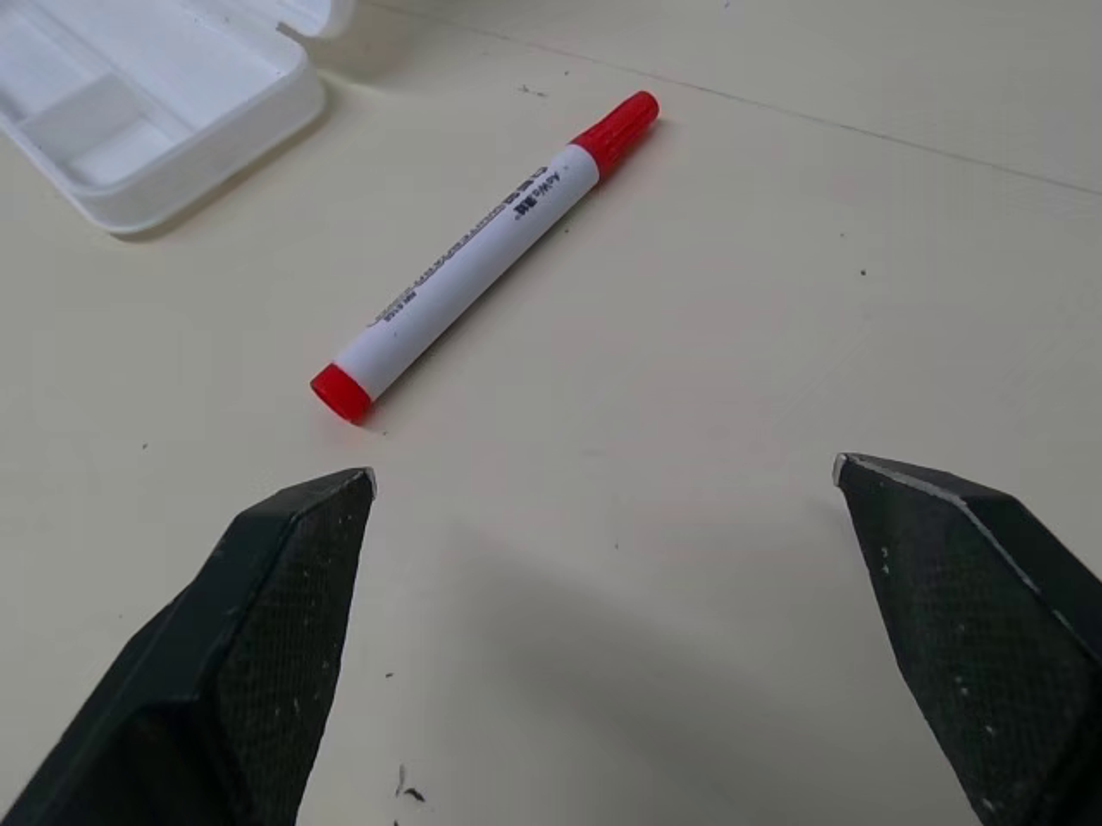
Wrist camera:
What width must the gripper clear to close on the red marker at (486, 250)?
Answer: 1.4 cm
